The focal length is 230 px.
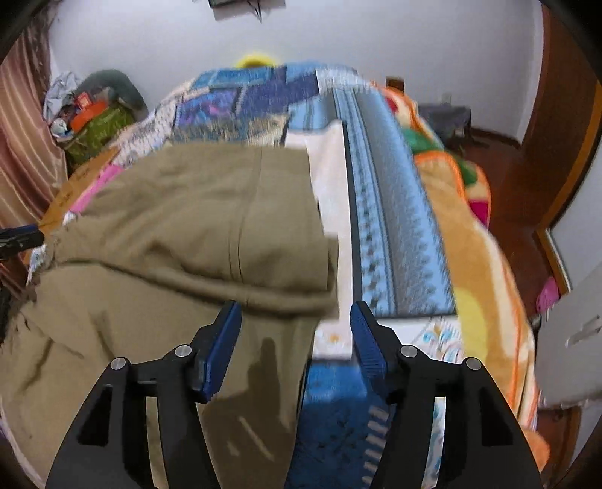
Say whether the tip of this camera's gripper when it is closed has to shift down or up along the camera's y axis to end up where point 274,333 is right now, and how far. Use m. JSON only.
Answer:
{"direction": "down", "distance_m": 0.023}

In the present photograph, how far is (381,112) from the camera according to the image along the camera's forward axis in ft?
0.997

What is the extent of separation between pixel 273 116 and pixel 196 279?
315 millimetres

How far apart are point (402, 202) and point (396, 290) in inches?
3.94

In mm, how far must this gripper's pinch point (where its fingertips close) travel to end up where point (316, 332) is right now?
43

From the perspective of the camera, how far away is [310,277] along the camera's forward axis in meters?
0.163

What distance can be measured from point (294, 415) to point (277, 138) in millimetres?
332

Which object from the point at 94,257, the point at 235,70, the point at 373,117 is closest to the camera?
the point at 94,257

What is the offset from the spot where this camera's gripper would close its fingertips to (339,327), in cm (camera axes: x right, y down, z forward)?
(3.2, 2.1, 3.2)

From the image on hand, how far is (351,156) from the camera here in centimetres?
27.0

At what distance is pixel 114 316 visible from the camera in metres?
0.153

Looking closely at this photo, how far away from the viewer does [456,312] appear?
5.91 inches

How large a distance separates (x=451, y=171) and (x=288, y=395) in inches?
11.56

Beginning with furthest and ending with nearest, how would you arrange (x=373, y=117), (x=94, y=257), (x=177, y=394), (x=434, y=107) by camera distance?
(x=434, y=107) > (x=373, y=117) > (x=94, y=257) > (x=177, y=394)

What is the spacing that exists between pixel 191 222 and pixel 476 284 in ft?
0.835

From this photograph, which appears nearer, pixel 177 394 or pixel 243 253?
pixel 177 394

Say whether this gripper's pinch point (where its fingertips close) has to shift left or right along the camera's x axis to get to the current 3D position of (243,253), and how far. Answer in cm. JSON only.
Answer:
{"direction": "left", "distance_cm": 3.7}

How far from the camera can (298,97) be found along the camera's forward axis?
0.409 metres

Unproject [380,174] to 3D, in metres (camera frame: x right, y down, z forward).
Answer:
(0.099, -0.087, 0.247)

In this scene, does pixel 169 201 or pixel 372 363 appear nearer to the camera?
pixel 372 363

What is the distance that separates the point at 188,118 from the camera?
506mm

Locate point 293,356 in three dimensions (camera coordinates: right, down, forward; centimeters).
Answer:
(-0.1, 7.3, 14.7)

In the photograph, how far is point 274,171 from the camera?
0.815 feet

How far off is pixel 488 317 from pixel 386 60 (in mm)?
1521

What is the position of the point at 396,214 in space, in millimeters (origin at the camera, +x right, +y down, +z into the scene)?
(101, -34, 215)

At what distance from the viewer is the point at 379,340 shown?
8.1cm

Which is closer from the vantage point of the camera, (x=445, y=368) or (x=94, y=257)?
(x=445, y=368)
